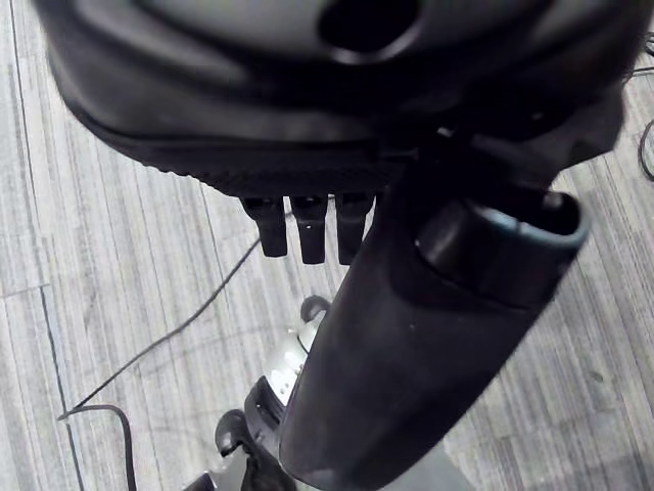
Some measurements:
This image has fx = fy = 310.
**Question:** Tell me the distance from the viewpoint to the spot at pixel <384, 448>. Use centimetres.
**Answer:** 9.0 cm

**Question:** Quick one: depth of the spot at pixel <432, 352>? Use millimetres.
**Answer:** 66 mm

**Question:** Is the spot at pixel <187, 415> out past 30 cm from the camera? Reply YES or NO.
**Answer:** YES

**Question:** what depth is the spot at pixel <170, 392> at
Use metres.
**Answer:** 0.591 m

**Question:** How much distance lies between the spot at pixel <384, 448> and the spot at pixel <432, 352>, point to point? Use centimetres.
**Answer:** 4.3 cm

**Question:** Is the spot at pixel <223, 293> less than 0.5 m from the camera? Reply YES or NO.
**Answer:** NO

